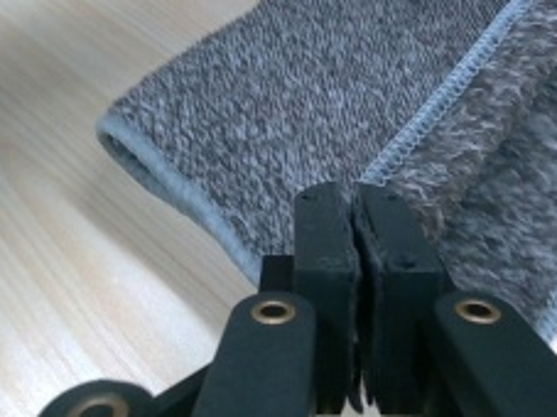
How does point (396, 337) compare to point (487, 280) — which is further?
point (487, 280)

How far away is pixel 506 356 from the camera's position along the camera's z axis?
6.1cm

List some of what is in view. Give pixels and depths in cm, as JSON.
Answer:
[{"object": "towel", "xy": [369, 69], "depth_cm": 17.9}]

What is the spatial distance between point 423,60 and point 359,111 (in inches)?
1.30

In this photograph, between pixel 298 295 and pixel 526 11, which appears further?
pixel 526 11

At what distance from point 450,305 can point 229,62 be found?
125mm

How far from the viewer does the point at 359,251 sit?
0.09m

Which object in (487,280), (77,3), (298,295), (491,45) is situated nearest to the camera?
(298,295)

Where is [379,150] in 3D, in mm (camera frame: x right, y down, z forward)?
(31, -18, 162)

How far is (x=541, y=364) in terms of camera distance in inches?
2.35

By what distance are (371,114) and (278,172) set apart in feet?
0.13

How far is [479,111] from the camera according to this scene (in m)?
0.16

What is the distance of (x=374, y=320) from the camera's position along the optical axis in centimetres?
7.8

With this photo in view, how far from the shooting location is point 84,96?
7.88 inches

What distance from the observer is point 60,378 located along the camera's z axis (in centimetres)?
14.9

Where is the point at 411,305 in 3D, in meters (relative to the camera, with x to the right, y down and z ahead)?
(0.019, 0.014, 0.076)

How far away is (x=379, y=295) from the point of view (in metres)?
0.08

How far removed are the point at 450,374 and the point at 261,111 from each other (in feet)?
0.38
